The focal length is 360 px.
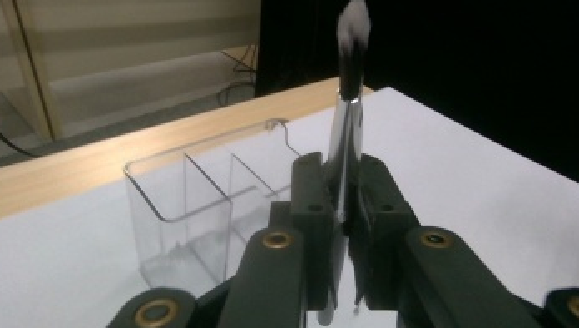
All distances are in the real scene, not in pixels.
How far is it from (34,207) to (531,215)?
53.3 centimetres

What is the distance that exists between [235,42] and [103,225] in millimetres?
1582

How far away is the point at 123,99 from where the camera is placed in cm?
169.3

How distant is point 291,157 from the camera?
296 millimetres

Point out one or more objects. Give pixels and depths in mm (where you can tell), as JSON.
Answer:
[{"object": "brush", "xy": [348, 100], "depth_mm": 80}, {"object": "organizer", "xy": [200, 202]}]

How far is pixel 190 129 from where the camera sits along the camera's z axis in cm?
48.1

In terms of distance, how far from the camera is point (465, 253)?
0.065 meters

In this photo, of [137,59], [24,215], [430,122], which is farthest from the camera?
[137,59]

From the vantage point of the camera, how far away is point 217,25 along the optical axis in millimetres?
1625

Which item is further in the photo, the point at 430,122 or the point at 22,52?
the point at 22,52

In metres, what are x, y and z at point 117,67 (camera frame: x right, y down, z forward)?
(-0.665, -0.374, 1.402)

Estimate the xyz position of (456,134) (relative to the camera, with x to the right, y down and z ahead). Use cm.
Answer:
(26.0, -4.7, 54.9)

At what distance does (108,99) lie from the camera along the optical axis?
166.7 centimetres

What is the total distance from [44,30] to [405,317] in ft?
4.697

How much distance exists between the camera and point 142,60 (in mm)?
1463

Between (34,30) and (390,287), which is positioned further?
(34,30)

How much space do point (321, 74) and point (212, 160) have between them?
51.81 inches

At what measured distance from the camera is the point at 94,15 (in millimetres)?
1243
